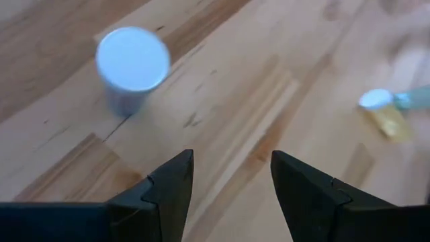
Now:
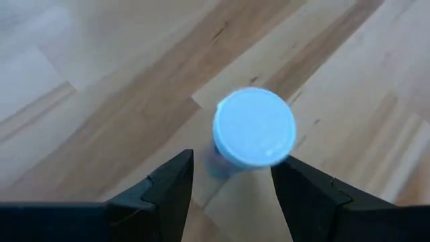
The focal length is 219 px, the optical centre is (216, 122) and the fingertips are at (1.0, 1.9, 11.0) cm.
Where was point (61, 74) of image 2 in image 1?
out of view
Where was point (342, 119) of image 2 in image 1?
[234, 72]
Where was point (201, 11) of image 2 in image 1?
out of view
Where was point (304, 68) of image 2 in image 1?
[206, 25]
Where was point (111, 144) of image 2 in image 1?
out of view
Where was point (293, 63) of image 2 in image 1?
[197, 19]
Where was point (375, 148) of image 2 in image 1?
[255, 98]
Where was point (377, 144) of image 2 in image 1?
[257, 94]
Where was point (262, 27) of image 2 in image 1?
out of view
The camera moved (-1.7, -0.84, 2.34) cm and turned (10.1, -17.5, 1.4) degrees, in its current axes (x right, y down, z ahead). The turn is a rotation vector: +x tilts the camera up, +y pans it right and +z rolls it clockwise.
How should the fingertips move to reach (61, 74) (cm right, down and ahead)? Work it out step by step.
Match in image 1: out of view, so can't triangulate
Depth by eye: about 12.1 cm
Right of the camera = (x - centre x) * depth / focal length = (61 - 216) * 12.1 / 219 = -8.6 cm
Down from the camera = (y - centre y) * depth / focal length = (74 - 122) * 12.1 / 219 = -2.7 cm
Offset = (right, down, depth) - fingertips = (-8.6, -2.7, 12.1) - (1.0, 1.9, 11.0) = (-9.6, -4.6, 1.1) cm
Between the fingers? no
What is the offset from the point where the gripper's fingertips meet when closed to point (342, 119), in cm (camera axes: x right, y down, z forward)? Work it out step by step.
Match in image 1: (234, 72)
Lens distortion: small
With the camera's turn undone = (234, 72) rotated by (-10.1, 17.5, -1.4) degrees = (303, 108)
Disparity in x = 303 - 342 = -39 px
Pixels from centre = 303 - 216 = 87 px
Depth = (focal length * move right - pixels from centre * move ahead) / disparity = (219 * (-1.7) - 87 * 2.34) / (-39) = (-372.3 - 203.58) / (-39) = -575.88 / (-39) = 14.8 cm
Right of the camera = (x - centre x) * depth / focal length = (342 - 216) * 14.8 / 219 = 8.5 cm
Down from the camera = (y - centre y) * depth / focal length = (119 - 122) * 14.8 / 219 = -0.2 cm
Offset = (right, down, depth) - fingertips = (8.5, -0.2, 14.8) - (1.0, 1.9, 11.0) = (7.5, -2.1, 3.8) cm
Between the fingers? no
